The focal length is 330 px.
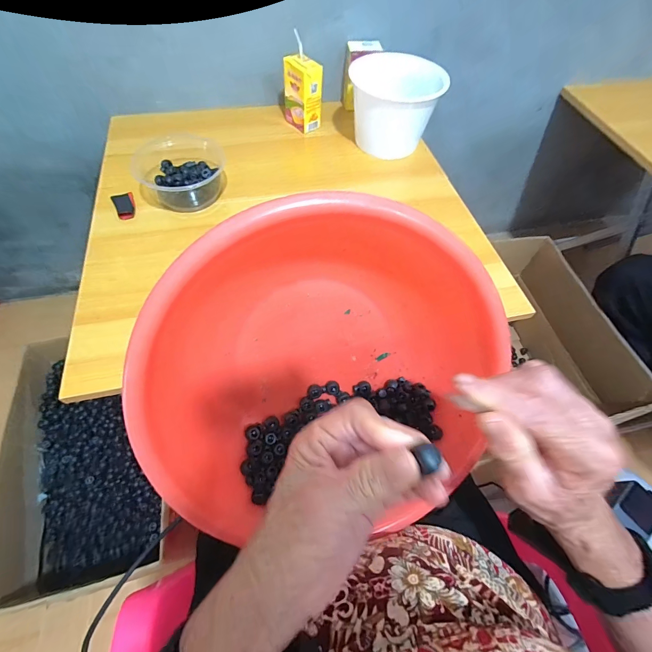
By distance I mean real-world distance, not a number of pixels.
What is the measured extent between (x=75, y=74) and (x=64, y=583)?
942mm

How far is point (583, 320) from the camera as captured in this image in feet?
2.508

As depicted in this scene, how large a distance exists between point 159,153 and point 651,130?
1.098 m

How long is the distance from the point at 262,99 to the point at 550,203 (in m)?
1.105

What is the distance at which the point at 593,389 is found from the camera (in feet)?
2.600

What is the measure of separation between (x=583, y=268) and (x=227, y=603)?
1541 millimetres

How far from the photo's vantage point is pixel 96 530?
0.652 meters

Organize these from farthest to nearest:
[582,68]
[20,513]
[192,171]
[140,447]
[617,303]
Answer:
1. [582,68]
2. [617,303]
3. [20,513]
4. [192,171]
5. [140,447]

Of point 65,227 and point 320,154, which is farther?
point 65,227

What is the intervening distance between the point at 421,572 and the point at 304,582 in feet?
0.571

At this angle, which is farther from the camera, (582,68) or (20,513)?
(582,68)

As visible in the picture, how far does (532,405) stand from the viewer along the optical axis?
0.635ft

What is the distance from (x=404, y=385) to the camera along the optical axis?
41.6cm

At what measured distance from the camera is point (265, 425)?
408 mm

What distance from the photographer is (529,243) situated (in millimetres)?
885

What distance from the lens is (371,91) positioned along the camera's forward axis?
554 millimetres

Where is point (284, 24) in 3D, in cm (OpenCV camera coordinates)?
(-7.6, -54.7, 60.3)

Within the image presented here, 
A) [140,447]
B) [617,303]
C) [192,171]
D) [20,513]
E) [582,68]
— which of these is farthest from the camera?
[582,68]

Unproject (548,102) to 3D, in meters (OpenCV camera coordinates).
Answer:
(0.559, -0.560, 0.832)

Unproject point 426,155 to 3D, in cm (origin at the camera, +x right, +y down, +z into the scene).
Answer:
(19.0, -32.2, 62.5)

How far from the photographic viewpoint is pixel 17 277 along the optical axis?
936 millimetres

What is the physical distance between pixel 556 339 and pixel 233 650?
3.145 feet

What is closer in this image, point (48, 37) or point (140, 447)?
point (140, 447)
